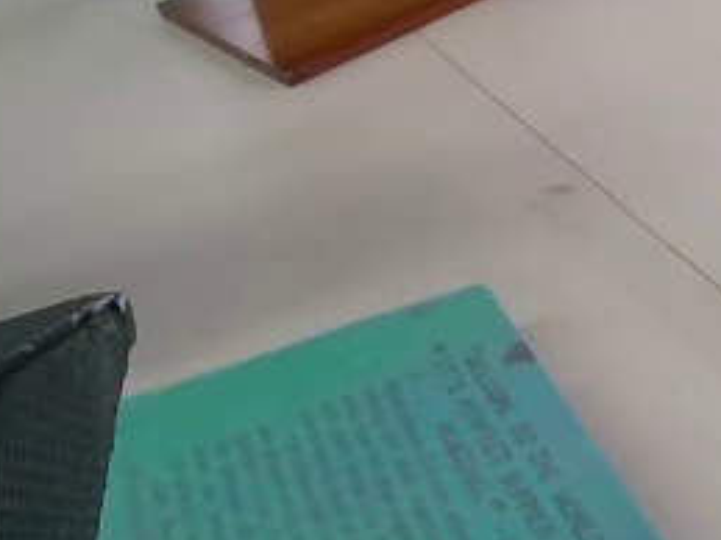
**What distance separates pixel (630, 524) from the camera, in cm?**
24.5

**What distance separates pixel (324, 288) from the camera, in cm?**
39.1

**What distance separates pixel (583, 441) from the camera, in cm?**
26.8

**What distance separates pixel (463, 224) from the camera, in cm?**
40.7

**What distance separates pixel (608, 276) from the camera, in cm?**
36.7

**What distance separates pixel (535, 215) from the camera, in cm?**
40.3

